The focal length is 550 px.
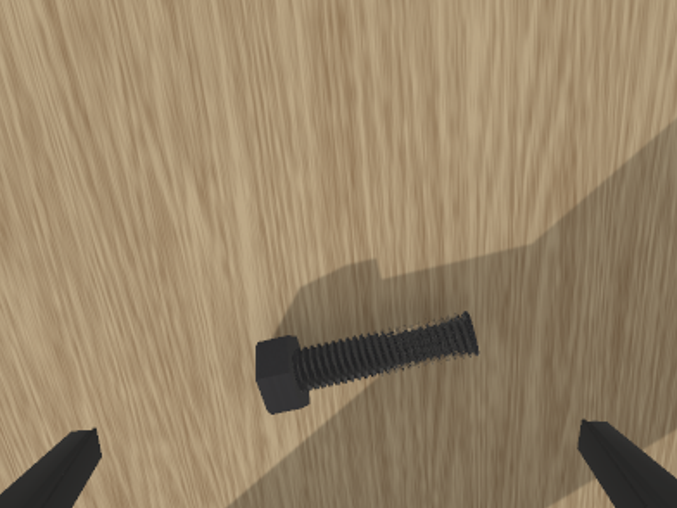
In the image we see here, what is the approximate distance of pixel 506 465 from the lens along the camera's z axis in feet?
0.72

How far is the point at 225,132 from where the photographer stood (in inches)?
7.01

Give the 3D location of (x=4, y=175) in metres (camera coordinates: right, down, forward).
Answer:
(-0.113, -0.026, 0.185)

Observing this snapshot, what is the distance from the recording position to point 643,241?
18.7 cm

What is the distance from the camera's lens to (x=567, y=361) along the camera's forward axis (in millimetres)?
203

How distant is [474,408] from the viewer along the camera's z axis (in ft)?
0.69

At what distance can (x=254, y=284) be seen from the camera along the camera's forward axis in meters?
0.20

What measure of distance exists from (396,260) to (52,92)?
4.90 inches

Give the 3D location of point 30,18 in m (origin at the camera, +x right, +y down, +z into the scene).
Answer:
(-0.094, -0.072, 0.168)

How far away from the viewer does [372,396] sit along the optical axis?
21.1 cm

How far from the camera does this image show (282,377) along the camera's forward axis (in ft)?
0.59
